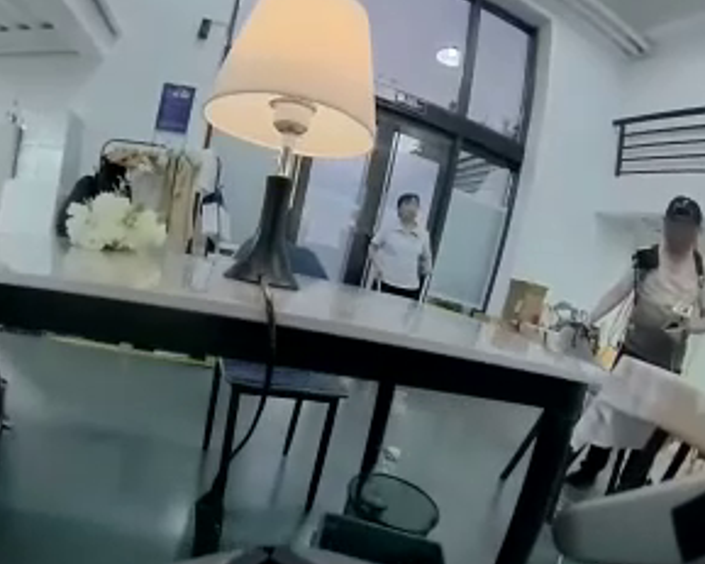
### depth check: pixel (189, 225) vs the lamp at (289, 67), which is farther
pixel (189, 225)

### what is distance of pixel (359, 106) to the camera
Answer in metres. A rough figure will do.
roughly 0.4 m

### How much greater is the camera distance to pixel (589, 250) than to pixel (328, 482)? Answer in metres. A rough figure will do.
roughly 3.4 m

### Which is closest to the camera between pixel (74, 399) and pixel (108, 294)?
pixel (108, 294)

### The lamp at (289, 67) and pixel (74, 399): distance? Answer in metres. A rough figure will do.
roughly 1.6 m

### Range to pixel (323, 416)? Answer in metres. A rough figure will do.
roughly 1.8 m

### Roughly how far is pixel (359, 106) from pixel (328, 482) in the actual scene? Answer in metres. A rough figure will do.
roughly 1.2 m

